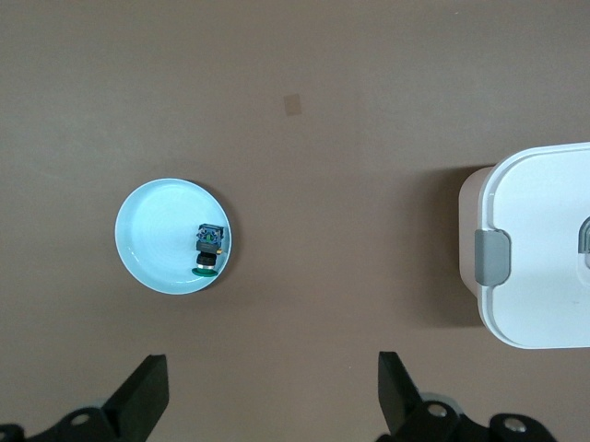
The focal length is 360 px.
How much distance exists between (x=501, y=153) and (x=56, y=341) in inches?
31.11

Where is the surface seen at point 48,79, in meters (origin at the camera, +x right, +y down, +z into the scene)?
(-0.385, -0.224, 0.546)

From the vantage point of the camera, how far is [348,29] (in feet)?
1.68

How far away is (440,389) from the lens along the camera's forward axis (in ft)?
1.94

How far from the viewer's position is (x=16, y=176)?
1.878ft

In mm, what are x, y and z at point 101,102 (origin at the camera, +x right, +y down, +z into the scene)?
(-303, -189, 547)

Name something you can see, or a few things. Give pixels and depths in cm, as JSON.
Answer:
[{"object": "switch", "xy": [209, 250], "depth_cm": 54.3}, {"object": "plate", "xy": [152, 234], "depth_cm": 57.3}]

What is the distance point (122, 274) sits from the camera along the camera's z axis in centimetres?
58.9

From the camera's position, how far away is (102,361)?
0.62 metres

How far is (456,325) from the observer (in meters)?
0.57

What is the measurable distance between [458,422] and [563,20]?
61.8 cm

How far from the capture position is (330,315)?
1.907 ft

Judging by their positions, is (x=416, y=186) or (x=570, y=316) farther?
(x=416, y=186)

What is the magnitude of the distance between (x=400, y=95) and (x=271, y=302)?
1.236 feet

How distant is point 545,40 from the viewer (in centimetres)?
50.2

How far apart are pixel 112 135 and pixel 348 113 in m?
0.37

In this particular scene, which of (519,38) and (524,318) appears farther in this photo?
(519,38)
